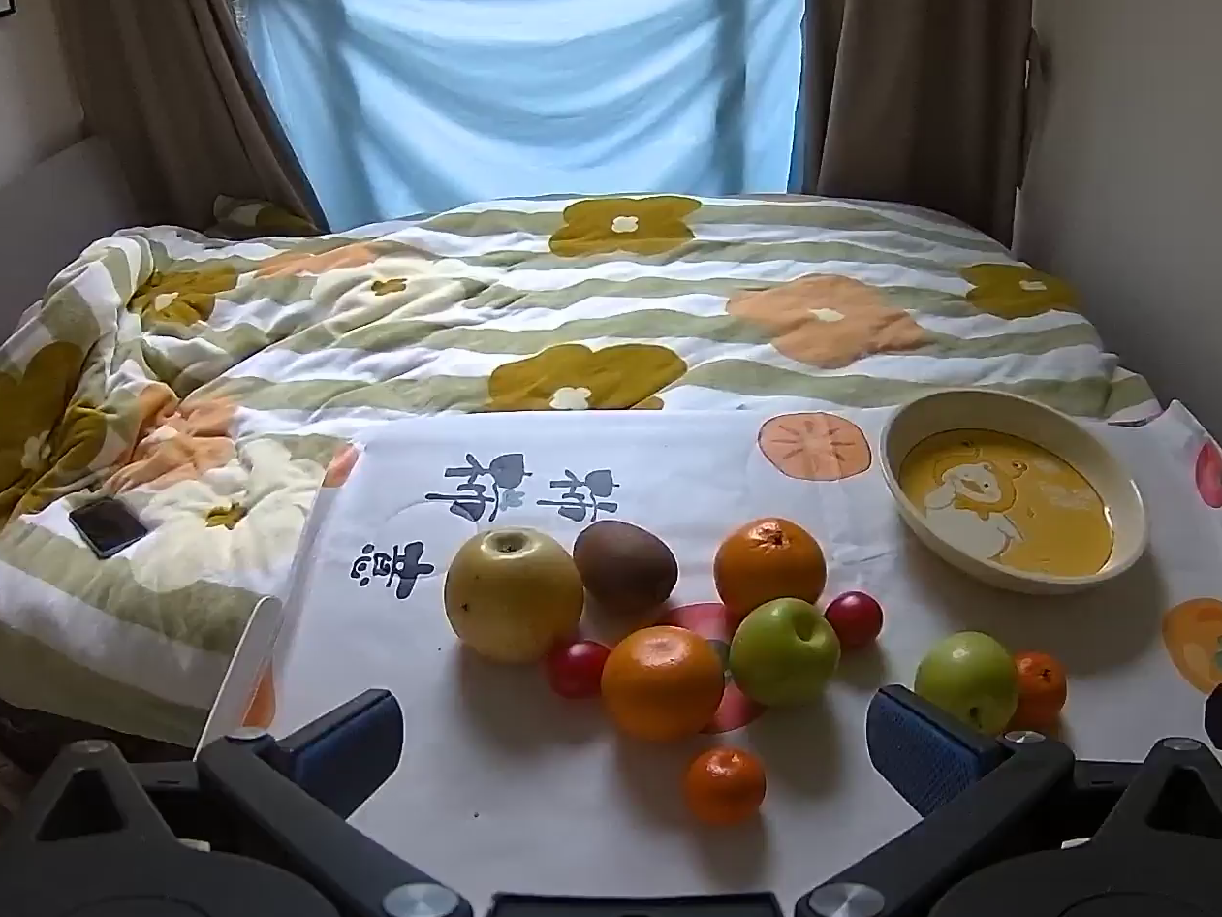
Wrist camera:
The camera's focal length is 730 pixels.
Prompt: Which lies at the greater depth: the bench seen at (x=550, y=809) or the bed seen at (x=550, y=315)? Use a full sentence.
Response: Between the bench and the bed, the object deeper in the scene is the bed.

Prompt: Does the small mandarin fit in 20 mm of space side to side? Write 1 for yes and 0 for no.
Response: 0

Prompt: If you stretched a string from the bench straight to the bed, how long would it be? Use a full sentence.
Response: The bench and the bed sit about 865 mm from each other.

